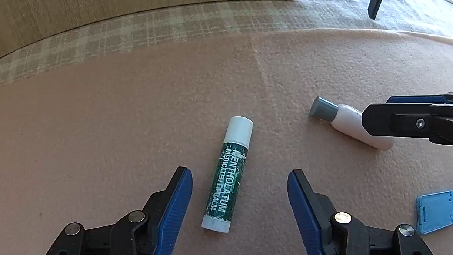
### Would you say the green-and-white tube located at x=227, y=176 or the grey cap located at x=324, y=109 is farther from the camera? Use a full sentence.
Of the green-and-white tube located at x=227, y=176 and the grey cap located at x=324, y=109, the more distant from the viewpoint is the grey cap.

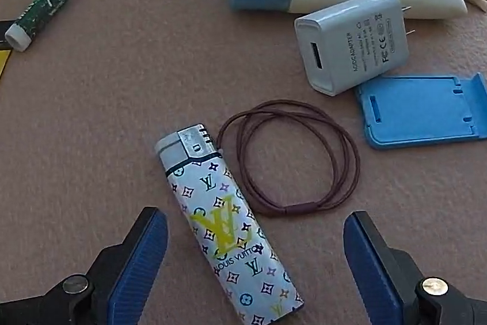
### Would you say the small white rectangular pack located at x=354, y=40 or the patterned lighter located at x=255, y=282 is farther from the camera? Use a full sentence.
Of the small white rectangular pack located at x=354, y=40 and the patterned lighter located at x=255, y=282, the more distant from the viewpoint is the small white rectangular pack.

